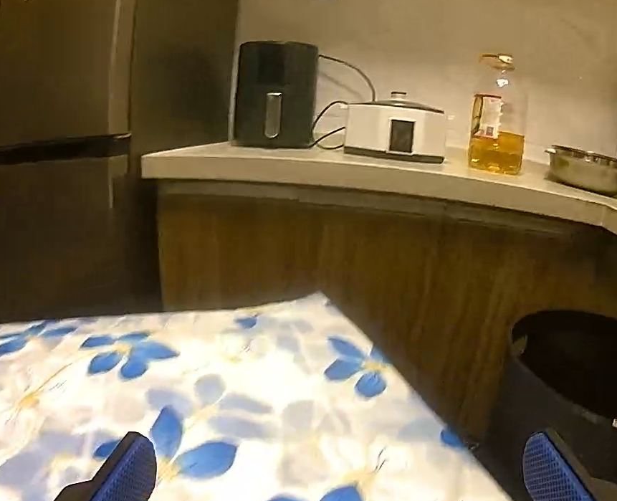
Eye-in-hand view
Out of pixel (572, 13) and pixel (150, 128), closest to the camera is pixel (150, 128).
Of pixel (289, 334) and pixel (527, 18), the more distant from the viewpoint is pixel (527, 18).
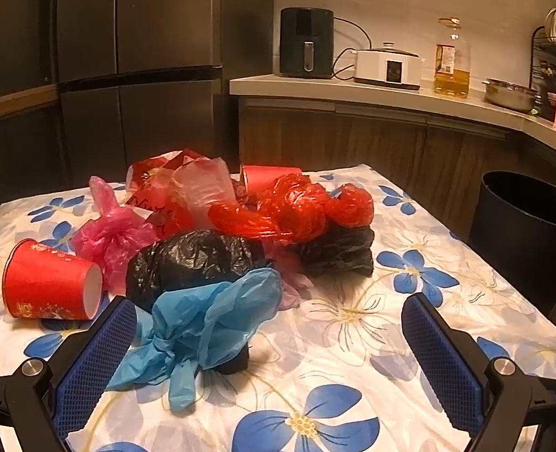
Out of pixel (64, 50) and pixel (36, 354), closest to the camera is pixel (36, 354).
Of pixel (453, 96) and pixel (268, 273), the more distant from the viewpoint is pixel (453, 96).
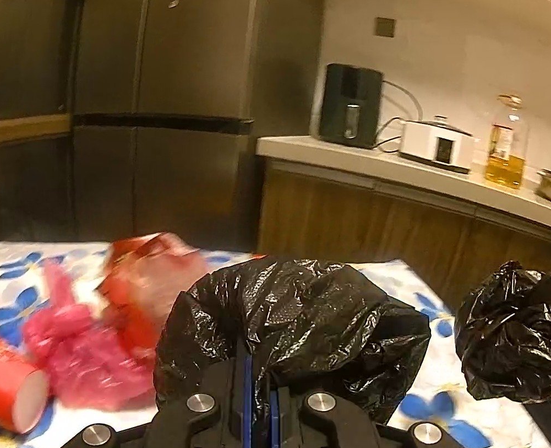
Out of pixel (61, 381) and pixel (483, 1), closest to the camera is pixel (61, 381).
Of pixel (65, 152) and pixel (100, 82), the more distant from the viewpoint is pixel (65, 152).
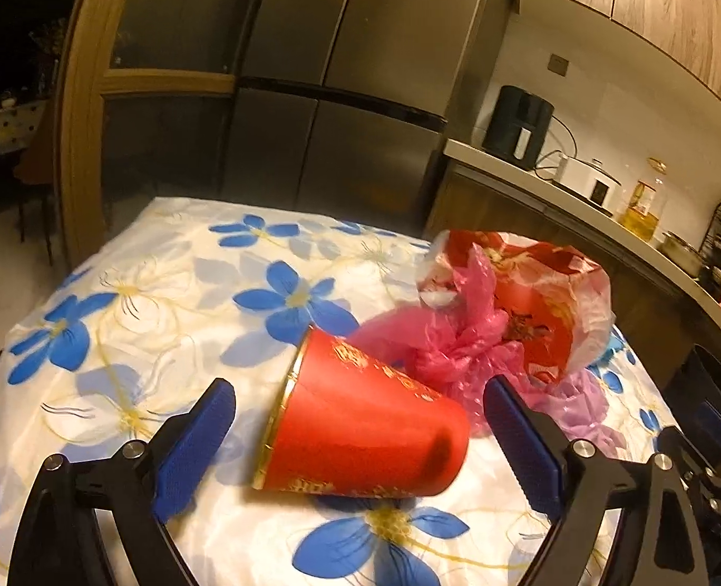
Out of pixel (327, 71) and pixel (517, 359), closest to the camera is pixel (517, 359).
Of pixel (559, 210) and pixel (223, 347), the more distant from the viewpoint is pixel (559, 210).
